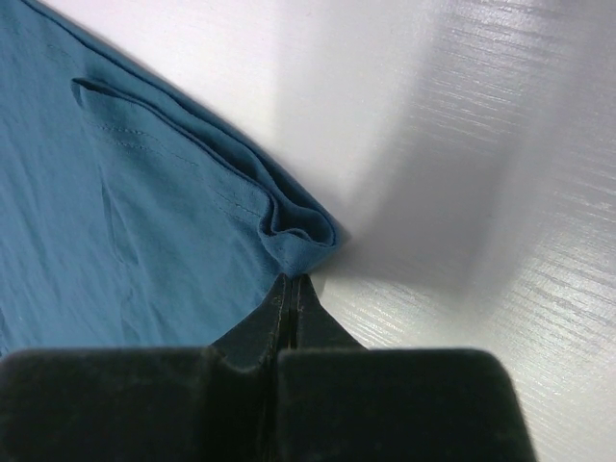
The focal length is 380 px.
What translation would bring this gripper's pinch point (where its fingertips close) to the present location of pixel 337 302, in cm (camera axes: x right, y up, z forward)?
(1.7, -0.9, 0.7)

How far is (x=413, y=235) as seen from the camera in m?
0.123

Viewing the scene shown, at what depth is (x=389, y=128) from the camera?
0.366 feet

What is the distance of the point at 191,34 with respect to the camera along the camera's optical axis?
13.4 cm

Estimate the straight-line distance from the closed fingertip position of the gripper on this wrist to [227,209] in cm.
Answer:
4.1

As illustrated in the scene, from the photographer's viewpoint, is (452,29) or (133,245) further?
(133,245)

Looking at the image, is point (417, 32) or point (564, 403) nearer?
point (417, 32)

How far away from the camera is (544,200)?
0.322 feet

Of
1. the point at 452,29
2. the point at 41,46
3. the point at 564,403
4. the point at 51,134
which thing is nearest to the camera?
the point at 452,29

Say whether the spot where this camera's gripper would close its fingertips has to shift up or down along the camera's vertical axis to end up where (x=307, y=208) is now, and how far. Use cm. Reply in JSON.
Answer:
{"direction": "up", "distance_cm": 2.8}

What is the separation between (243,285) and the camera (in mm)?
173

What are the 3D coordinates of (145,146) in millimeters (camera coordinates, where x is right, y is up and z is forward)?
(-74, 38, 168)

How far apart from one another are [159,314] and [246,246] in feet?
0.345

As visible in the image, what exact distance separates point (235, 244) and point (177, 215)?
0.034m

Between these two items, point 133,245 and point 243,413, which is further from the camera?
point 133,245

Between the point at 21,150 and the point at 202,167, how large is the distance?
0.565 ft

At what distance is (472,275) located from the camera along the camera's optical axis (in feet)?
0.390

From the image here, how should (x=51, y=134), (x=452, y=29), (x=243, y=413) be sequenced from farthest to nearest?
(x=51, y=134) > (x=452, y=29) > (x=243, y=413)

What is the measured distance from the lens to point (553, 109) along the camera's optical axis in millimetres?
89

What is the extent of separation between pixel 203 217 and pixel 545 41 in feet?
0.447

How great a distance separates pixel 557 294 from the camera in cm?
10.7

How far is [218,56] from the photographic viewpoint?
0.434 feet

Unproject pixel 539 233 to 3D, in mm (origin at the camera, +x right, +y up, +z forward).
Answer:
(63, 0, 103)

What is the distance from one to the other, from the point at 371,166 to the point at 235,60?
0.196 feet

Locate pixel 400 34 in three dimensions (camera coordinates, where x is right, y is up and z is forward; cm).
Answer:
(2.4, 5.2, 9.9)

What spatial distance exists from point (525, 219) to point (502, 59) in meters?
0.042

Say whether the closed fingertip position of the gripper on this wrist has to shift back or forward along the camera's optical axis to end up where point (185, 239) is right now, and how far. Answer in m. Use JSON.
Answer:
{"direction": "forward", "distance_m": 0.033}
